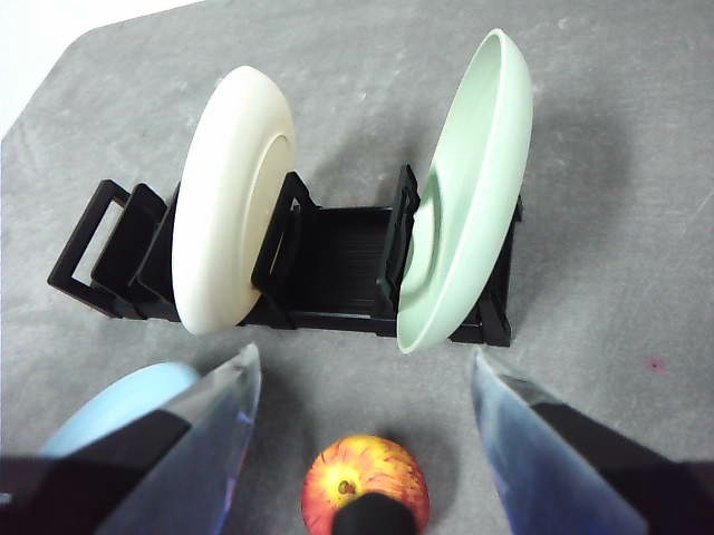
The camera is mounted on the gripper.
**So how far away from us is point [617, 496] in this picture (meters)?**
0.072 metres

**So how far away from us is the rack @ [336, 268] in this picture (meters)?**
0.442 metres

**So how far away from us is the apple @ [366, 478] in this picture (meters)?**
0.282 metres

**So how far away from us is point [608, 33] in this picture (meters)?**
0.461 metres

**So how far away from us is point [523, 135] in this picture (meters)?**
0.236 metres

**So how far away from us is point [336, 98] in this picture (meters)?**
0.562 metres

